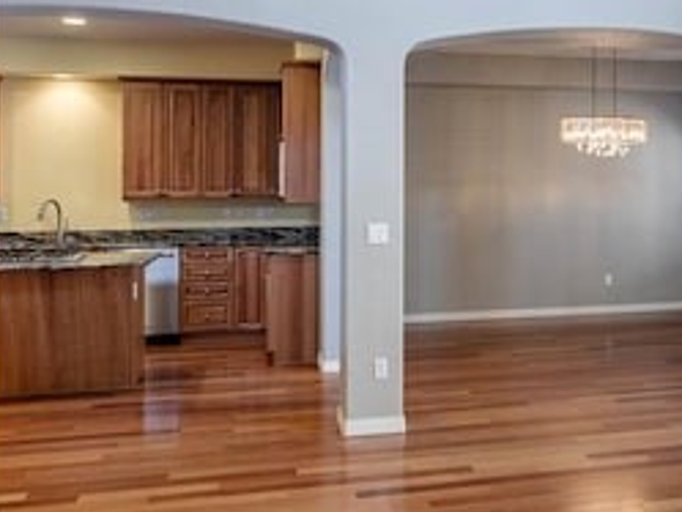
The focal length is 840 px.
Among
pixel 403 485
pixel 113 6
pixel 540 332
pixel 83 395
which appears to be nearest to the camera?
pixel 403 485

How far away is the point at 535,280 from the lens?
8.91 metres

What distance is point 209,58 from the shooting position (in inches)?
318

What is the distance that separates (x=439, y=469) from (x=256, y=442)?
3.66 feet

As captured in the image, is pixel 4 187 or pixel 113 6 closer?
pixel 113 6

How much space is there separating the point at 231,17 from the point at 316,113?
7.68ft

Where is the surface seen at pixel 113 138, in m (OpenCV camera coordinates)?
(-2.05, -1.11, 8.32)

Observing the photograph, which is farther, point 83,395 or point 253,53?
point 253,53

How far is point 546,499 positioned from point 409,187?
549 centimetres

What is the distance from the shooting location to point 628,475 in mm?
3869

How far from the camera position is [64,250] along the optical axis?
7826 mm

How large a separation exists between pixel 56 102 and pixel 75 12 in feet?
12.2

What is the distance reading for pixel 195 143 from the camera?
8.12m

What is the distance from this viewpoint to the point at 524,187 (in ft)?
29.1

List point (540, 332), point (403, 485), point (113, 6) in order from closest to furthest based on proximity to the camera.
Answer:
point (403, 485) → point (113, 6) → point (540, 332)

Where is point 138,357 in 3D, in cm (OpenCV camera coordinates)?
(-134, 69, 617)

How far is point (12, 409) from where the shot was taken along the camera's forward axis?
5.72 meters

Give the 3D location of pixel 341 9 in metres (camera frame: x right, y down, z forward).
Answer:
(0.02, -1.39, 4.74)

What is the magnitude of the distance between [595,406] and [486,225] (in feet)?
12.8

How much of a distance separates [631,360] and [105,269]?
3.96 metres

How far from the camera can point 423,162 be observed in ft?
28.8

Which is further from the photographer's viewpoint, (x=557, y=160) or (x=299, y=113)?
(x=557, y=160)

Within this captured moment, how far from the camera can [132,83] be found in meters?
8.02
